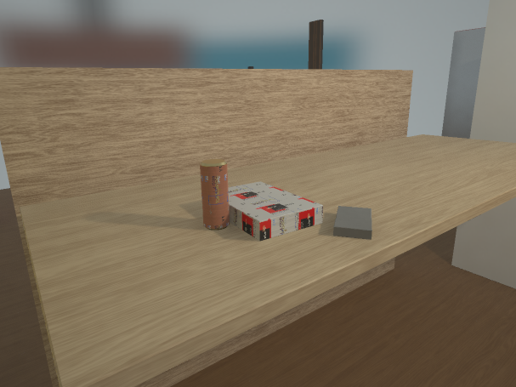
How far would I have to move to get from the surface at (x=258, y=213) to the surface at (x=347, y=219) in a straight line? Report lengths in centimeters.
17
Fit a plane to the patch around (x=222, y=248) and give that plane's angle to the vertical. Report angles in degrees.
90
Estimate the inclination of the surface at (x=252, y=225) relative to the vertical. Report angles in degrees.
0
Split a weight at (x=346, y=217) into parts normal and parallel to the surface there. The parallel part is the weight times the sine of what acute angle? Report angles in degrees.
0
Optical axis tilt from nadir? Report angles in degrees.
73
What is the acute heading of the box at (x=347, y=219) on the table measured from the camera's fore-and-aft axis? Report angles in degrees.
17
